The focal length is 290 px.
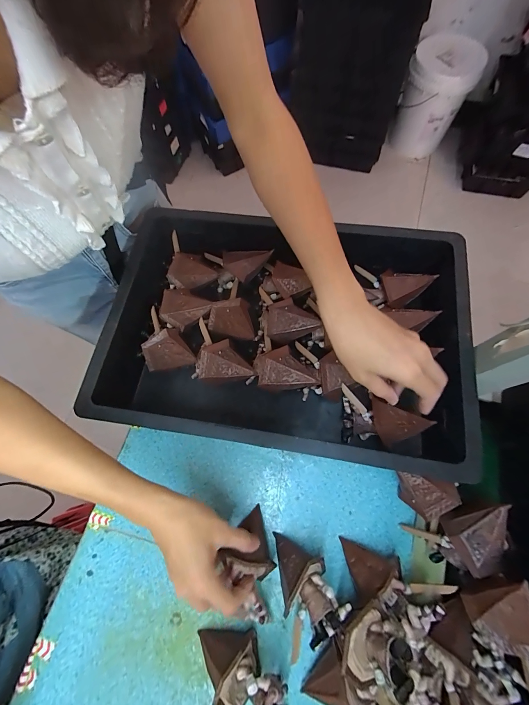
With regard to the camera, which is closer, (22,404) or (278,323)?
(22,404)

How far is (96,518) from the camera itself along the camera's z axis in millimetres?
380

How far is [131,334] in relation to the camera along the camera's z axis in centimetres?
43.6

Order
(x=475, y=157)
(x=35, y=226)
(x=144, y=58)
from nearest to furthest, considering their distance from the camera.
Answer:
(x=144, y=58) < (x=35, y=226) < (x=475, y=157)

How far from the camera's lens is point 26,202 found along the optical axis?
21.2 cm

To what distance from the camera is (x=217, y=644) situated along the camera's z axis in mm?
311

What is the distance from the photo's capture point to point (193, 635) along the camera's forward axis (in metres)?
0.334

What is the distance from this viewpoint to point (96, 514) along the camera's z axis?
0.380 m

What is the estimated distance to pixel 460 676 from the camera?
0.278 m

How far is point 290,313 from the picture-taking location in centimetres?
39.4

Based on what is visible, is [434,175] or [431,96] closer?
[431,96]

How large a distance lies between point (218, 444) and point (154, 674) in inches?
10.04

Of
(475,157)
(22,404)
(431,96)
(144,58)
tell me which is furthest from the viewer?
(475,157)

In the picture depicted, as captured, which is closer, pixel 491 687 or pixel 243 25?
pixel 243 25

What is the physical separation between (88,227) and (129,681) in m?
0.481

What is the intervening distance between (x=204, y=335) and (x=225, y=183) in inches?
56.93

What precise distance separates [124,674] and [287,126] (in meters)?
0.617

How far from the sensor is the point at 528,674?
0.853ft

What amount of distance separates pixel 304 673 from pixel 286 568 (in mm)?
116

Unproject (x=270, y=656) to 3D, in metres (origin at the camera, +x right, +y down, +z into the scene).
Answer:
(0.006, 0.341, 0.323)

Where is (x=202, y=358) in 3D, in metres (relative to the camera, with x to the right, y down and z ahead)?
(-0.082, 0.007, 0.383)

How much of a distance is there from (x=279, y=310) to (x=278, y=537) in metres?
0.289

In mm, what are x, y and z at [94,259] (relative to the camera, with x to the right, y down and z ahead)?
(-251, -137, 424)
